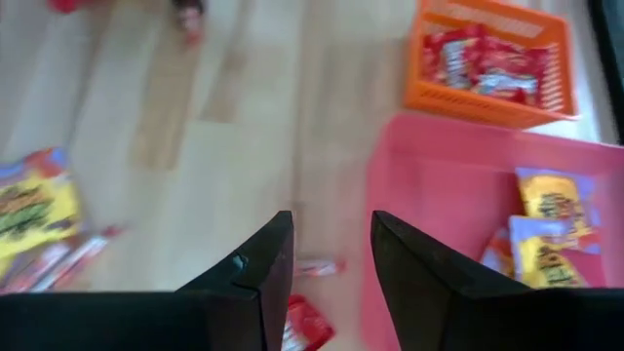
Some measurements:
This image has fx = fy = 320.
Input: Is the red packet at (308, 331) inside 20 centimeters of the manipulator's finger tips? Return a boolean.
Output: true
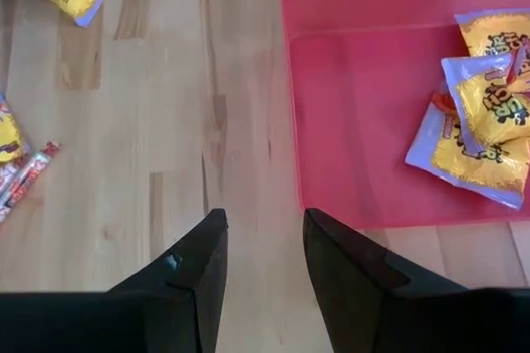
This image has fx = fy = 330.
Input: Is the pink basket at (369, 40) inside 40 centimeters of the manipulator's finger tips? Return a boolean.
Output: true
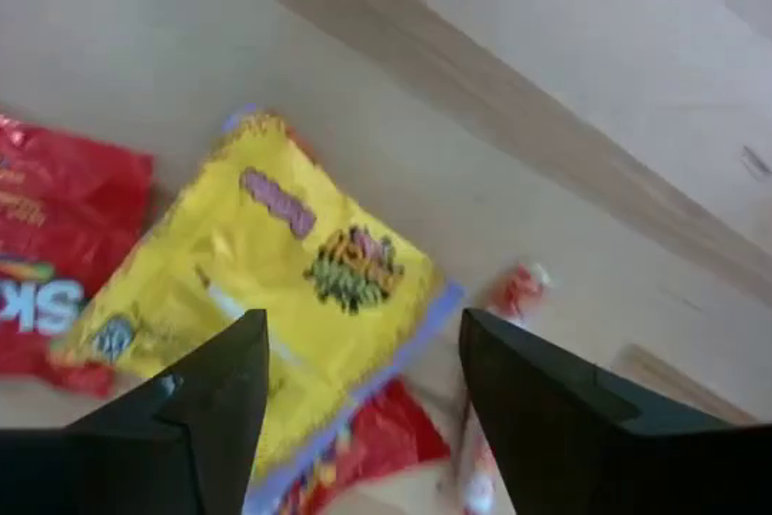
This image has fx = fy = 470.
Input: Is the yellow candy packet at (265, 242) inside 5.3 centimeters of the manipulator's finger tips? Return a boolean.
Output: true
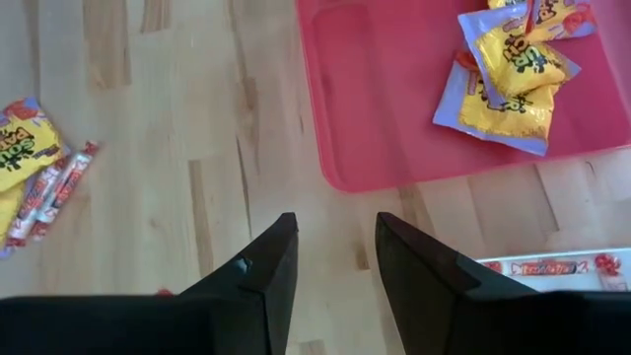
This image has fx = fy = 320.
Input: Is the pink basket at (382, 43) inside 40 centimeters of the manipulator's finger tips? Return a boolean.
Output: true
